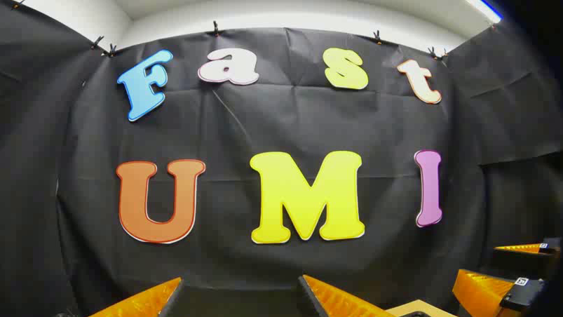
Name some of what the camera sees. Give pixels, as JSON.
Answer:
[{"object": "plain white wall", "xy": [288, 10]}]

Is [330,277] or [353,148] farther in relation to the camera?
[353,148]

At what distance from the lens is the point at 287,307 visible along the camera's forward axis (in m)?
0.521

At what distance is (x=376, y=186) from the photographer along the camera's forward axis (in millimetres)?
666

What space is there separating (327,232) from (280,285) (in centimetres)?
21.8

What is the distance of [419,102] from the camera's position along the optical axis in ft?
2.529

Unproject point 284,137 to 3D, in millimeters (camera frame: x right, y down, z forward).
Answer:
(10, -75, 684)

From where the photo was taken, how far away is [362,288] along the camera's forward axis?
22.40 inches

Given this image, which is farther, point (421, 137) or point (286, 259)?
point (421, 137)

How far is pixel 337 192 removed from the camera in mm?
639

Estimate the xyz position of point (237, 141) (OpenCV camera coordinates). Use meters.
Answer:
(-0.130, -0.060, 0.661)

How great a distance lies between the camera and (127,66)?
0.702 m

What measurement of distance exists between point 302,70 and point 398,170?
51.8 cm

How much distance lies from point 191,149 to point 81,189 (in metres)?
0.421

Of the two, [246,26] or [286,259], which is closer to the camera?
[286,259]

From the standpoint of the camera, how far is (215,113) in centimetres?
67.8

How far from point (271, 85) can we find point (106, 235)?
78.4 centimetres

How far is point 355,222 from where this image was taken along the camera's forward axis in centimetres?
61.8
